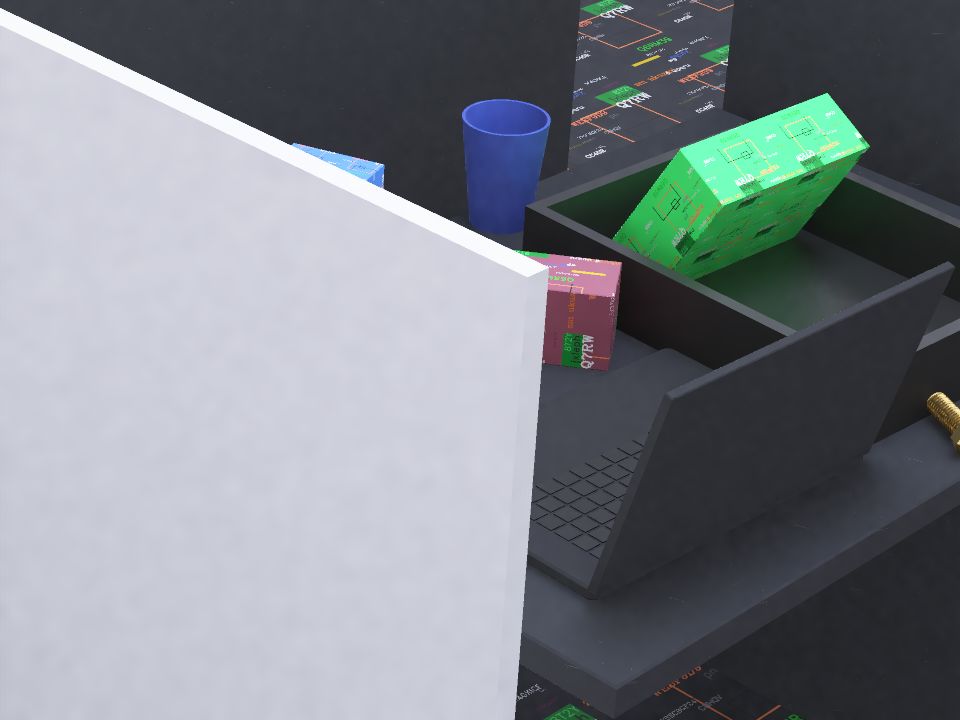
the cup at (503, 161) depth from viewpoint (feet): 8.5
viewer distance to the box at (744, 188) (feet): 8.1
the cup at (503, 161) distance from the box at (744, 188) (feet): 0.8
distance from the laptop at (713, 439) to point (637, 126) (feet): 8.5
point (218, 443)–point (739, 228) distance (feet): 2.3
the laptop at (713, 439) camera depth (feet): 6.8
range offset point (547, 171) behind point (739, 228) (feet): 1.9
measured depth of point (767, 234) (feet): 8.5
